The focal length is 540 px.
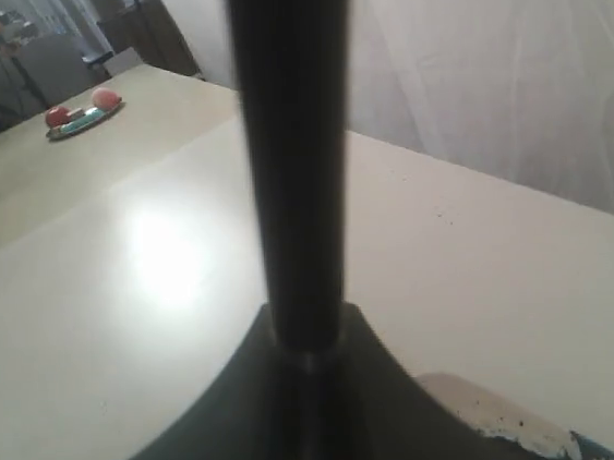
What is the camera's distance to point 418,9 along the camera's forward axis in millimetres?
658

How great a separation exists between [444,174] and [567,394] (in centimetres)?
32.1

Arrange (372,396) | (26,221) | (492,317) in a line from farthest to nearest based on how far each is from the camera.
1. (26,221)
2. (492,317)
3. (372,396)

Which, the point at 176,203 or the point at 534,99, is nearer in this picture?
the point at 534,99

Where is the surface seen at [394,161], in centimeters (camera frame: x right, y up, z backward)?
(11.4, 8.9, -70.1)

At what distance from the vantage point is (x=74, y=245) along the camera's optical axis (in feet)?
2.82

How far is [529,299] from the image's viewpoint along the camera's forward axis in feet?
1.41

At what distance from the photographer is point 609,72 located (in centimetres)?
47.8

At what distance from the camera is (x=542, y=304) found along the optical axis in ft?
1.38

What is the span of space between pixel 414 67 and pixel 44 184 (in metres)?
0.91

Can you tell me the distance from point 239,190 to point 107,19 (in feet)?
9.60

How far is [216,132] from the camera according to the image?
1.09m

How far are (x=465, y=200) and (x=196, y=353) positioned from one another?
0.32m

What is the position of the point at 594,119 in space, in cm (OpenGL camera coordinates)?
(27.7, 10.7, -52.1)

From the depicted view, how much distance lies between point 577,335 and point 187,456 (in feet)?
1.26

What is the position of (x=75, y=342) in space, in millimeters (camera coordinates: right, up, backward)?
(-262, -128, -618)

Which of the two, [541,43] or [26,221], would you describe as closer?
[541,43]

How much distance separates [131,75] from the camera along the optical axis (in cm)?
212.9

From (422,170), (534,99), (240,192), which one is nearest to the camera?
(534,99)

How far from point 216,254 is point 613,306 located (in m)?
0.43

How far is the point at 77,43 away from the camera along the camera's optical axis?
3.21 meters

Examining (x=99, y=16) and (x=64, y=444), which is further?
(x=99, y=16)

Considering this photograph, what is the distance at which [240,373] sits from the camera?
3.50 inches
